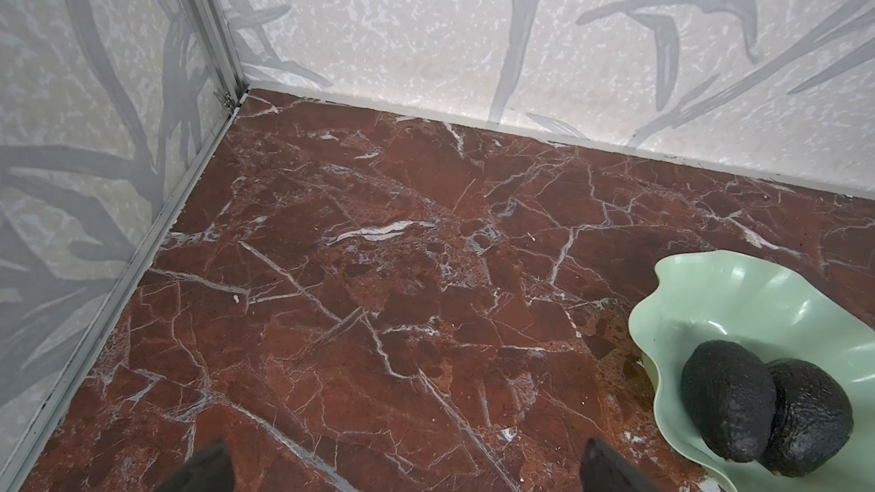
Query: Along the approach direction, how far must the gripper still advance to reach the dark avocado at pixel 727,386?
A. 7 centimeters
B. 15 centimeters
C. 3 centimeters
Result: B
Query: Relative to the hand, does the dark avocado at pixel 727,386 fall on the left or right?
A. left
B. right
Result: B
